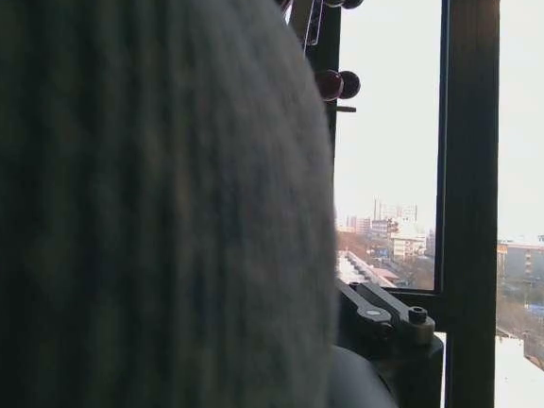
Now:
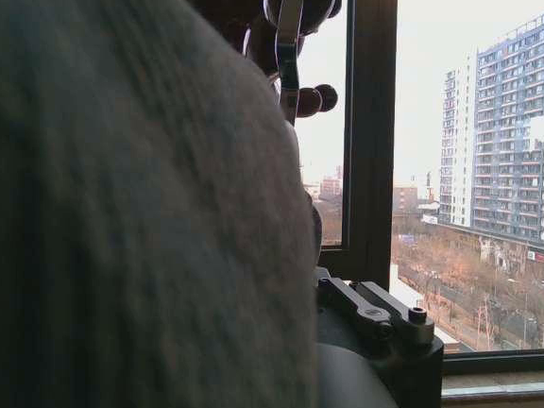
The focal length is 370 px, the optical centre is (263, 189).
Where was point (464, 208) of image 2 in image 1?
out of view
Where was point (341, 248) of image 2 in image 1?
[434, 294]
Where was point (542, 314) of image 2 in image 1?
out of view
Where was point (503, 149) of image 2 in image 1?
out of view
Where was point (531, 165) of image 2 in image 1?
out of view
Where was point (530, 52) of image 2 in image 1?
out of view
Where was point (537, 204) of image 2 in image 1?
out of view
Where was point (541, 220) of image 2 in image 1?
out of view
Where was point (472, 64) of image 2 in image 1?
out of view
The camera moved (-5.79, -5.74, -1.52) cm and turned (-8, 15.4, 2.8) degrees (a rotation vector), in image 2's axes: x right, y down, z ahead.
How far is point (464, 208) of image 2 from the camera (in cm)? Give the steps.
Match in image 1: out of view, so can't triangulate
Depth by eye ≈ 127.8 cm
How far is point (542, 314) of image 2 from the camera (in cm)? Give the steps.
Match in image 1: out of view, so can't triangulate
Depth by eye ≈ 133.6 cm
